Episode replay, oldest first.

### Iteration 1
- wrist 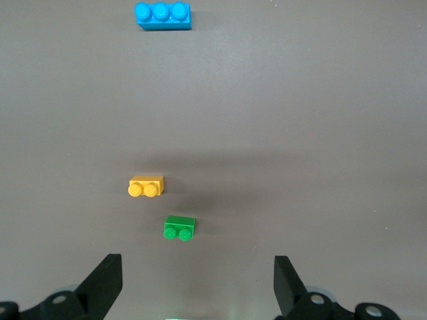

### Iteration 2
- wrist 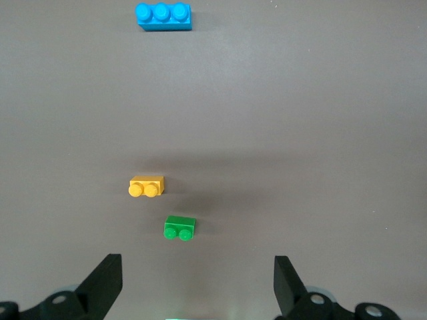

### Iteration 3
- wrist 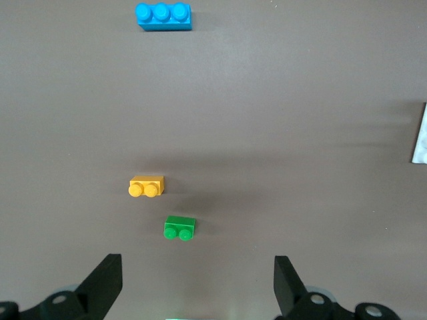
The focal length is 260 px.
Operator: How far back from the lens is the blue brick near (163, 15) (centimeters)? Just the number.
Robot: 44.7
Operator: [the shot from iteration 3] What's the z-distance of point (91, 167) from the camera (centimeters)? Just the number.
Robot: 56.3
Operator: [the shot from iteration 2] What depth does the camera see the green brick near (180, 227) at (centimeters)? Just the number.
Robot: 54.4
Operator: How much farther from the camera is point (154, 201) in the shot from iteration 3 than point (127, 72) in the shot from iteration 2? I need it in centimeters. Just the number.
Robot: 7.9
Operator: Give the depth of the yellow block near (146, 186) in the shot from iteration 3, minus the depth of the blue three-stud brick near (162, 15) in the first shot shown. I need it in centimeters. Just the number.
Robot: 8.4
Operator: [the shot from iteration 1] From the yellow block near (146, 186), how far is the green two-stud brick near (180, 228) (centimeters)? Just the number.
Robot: 11.4
